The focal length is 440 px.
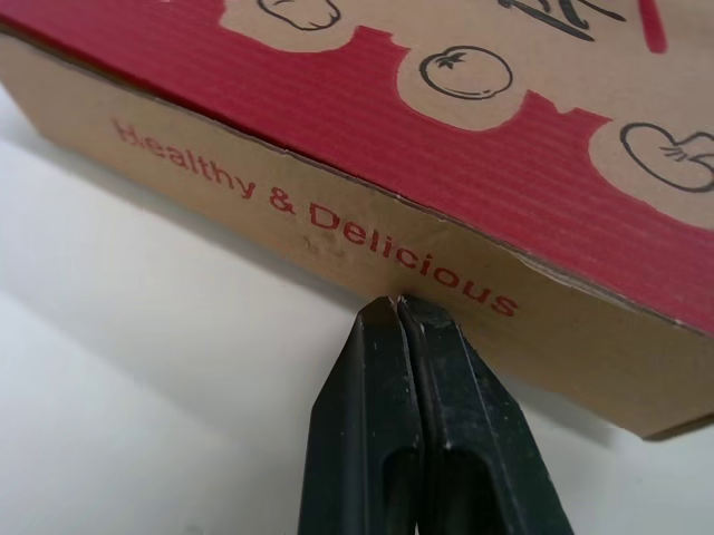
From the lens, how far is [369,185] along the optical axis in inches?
3.03

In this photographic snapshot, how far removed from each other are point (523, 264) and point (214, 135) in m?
0.06

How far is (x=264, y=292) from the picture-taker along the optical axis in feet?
0.40

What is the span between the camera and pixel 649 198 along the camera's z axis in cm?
8.1

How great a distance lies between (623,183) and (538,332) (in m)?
0.03

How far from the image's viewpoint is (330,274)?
0.346 ft

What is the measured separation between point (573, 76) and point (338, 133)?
0.186ft

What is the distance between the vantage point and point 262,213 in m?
0.10

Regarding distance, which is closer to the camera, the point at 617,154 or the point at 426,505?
the point at 426,505

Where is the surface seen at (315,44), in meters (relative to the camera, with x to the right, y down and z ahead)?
(-0.009, -0.048, 0.094)

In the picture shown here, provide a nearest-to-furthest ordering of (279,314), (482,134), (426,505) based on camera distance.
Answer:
(426,505)
(482,134)
(279,314)

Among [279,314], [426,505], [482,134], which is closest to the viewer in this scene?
[426,505]

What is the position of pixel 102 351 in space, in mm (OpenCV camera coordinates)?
(-64, 21, 109)

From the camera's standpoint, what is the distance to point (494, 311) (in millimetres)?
86

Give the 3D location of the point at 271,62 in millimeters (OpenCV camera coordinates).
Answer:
(-18, -42, 90)

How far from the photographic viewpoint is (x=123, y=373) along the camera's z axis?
107 millimetres

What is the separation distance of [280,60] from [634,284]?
7.8 cm

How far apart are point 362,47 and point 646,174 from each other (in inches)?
2.48

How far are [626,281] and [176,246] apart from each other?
4.34 inches

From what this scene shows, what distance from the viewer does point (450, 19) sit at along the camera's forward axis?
10.3 centimetres

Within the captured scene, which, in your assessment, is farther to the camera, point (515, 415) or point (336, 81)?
point (336, 81)

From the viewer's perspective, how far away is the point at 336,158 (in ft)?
0.26
